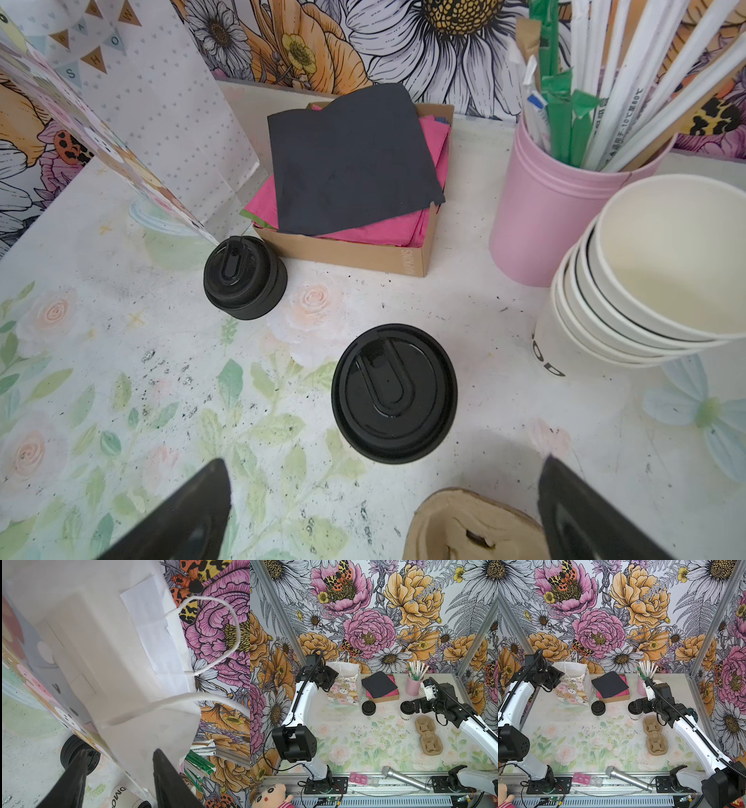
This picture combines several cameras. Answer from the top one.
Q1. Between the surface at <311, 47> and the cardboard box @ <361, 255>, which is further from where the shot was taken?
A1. The surface at <311, 47>

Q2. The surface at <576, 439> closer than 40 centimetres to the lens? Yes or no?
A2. Yes

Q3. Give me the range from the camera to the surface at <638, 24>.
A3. 21.6 centimetres

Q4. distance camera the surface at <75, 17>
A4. 23.8 centimetres

